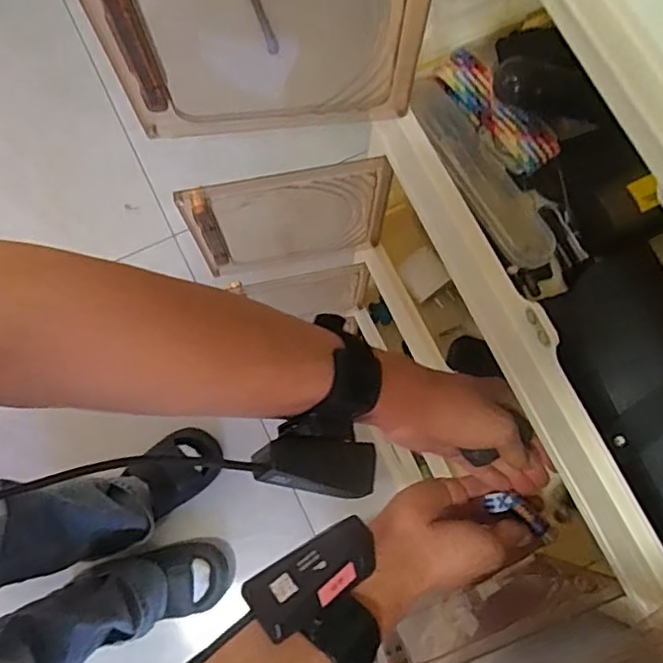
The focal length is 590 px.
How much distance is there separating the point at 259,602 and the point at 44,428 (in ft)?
3.255

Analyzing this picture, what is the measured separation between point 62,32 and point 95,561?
1185 mm

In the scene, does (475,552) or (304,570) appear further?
(475,552)

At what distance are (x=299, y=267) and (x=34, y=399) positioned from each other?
343 mm

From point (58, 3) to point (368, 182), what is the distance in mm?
1293

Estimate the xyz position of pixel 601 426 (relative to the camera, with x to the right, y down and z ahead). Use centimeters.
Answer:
(14.2, 5.0, 31.2)

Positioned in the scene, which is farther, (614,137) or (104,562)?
(104,562)

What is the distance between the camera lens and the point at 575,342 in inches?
13.18

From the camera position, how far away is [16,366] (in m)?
0.236

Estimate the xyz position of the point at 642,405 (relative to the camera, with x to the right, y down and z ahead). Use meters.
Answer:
(0.162, 0.038, 0.309)

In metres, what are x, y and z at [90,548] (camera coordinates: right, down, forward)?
(-0.365, 0.328, 0.899)

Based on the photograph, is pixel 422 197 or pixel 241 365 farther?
pixel 422 197

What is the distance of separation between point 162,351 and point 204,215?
0.619 ft

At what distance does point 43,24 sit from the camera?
1.382 metres

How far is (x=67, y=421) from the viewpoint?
1.150 m

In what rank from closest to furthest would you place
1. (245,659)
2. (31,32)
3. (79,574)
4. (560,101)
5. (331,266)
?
(245,659) → (560,101) → (331,266) → (79,574) → (31,32)

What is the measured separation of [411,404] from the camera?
0.388 meters

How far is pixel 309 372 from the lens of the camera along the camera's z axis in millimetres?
327

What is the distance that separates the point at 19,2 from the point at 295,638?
1.551 meters

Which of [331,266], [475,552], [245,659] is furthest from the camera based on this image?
[331,266]

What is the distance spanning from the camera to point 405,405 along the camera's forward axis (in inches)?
15.25

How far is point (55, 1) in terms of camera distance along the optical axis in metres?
1.354

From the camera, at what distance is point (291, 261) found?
21.88 inches
